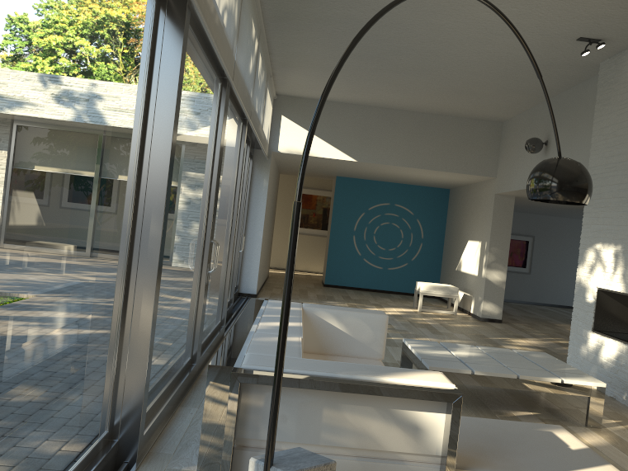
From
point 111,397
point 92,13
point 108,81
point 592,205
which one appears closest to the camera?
point 92,13

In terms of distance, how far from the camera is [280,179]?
18.2 metres

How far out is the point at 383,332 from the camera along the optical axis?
177 inches

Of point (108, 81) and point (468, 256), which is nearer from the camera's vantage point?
point (108, 81)

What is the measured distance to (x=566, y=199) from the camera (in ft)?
10.00

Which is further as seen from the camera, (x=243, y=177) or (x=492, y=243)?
(x=492, y=243)

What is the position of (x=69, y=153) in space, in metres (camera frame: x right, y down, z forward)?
(-0.76, -0.26, 2.31)

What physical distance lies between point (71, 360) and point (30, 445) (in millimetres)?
381

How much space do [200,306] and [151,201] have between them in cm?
195

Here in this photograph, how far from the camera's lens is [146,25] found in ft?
10.2

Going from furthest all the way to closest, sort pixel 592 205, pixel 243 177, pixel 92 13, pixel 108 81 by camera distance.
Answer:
pixel 243 177, pixel 592 205, pixel 108 81, pixel 92 13

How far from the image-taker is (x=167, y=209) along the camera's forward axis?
334cm

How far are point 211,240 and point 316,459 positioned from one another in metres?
3.18

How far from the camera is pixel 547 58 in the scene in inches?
279

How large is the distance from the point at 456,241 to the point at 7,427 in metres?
11.8

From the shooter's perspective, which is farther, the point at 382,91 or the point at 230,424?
the point at 382,91

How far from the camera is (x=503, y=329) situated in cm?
1024

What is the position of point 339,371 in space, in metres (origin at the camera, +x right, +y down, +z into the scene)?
(0.09, 0.47, 2.54)

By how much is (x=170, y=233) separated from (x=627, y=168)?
4.23 m

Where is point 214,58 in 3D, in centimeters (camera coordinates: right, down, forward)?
(-61, -109, 454)

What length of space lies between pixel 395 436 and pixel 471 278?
381 inches

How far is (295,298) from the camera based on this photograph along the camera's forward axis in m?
11.6

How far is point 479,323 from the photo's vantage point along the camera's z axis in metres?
10.7
